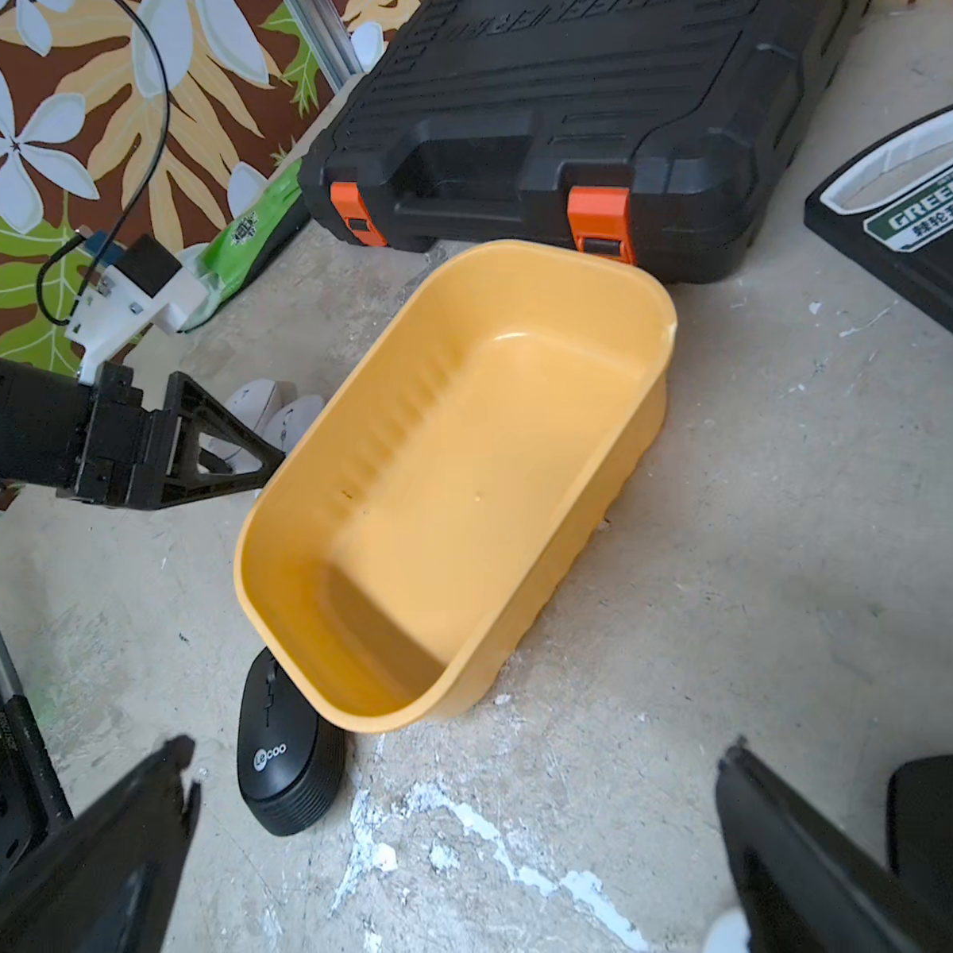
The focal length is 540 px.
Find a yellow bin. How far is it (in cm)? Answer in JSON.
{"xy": [423, 521], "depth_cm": 33.6}
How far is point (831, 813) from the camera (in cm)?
19.6
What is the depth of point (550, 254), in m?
0.302
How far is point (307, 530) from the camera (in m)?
0.336
